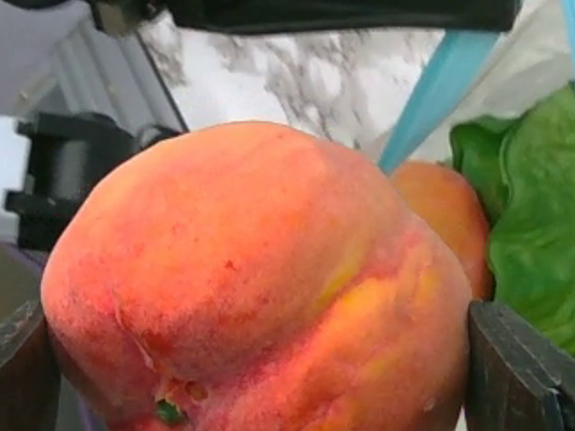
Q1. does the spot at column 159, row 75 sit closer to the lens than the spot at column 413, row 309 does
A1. No.

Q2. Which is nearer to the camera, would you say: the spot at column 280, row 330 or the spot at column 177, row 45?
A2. The spot at column 280, row 330.

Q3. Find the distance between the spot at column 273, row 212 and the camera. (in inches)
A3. About 4.7 in.

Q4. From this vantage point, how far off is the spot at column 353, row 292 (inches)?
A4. About 4.7 in.

